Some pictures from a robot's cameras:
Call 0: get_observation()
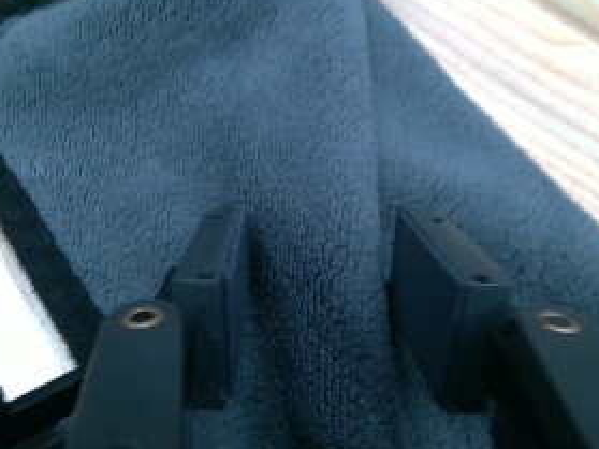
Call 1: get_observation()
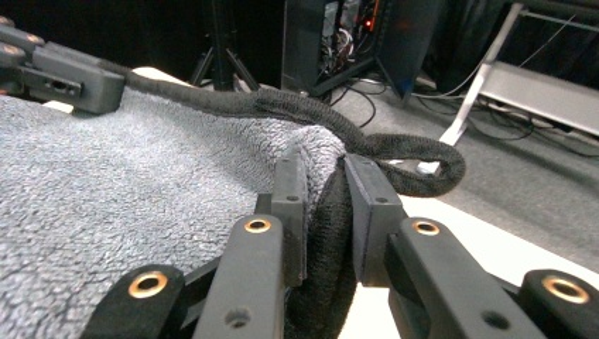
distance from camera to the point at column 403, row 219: 0.072 metres.
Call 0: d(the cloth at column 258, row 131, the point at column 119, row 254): 0.043 metres.
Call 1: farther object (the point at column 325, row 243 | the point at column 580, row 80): The point at column 580, row 80.
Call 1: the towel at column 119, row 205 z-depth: 0.101 metres.
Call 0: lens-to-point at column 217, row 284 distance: 0.069 metres.
